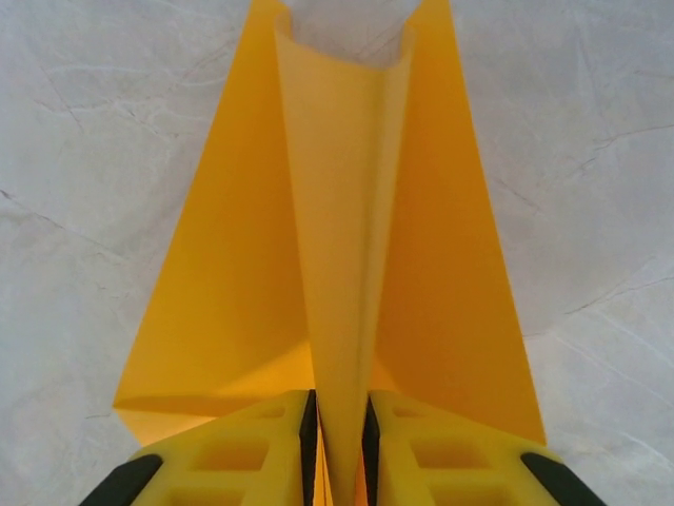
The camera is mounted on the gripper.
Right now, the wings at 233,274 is 4 cm from the gripper tips.
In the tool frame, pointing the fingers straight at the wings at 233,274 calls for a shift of 3 cm left and 2 cm up.
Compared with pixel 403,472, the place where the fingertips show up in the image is higher.
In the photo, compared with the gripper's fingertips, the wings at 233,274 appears higher.
